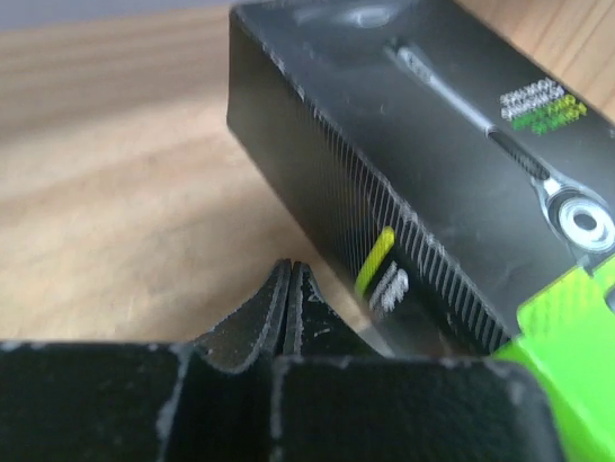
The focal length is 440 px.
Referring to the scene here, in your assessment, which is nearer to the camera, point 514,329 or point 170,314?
point 514,329

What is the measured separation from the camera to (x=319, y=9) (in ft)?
0.531

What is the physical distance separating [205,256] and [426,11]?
0.127 m

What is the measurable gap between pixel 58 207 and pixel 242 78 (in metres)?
0.081

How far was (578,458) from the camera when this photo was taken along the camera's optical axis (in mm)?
92

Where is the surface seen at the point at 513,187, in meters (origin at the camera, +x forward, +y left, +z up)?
(0.124, -0.059, 0.012)

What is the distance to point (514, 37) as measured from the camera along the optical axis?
0.275m

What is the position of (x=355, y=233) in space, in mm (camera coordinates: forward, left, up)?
(139, -15, -1)

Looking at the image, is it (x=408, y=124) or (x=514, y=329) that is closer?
(x=514, y=329)

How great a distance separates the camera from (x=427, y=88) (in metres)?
0.144

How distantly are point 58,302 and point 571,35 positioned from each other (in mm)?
284

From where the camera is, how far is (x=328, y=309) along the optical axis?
0.101 m

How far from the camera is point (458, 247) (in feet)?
0.363

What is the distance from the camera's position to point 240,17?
6.02 inches

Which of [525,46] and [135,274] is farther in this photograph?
[525,46]

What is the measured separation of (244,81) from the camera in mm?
164

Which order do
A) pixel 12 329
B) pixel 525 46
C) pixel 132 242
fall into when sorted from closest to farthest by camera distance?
pixel 12 329 → pixel 132 242 → pixel 525 46

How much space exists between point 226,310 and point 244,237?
2.9 centimetres

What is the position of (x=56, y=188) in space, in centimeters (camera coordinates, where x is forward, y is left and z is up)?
(15.9, 9.1, 1.5)

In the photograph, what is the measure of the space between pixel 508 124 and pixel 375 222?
0.184 ft

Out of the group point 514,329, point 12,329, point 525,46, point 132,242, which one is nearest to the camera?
point 514,329

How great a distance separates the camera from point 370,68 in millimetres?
146

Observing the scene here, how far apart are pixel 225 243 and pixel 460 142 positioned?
0.085m
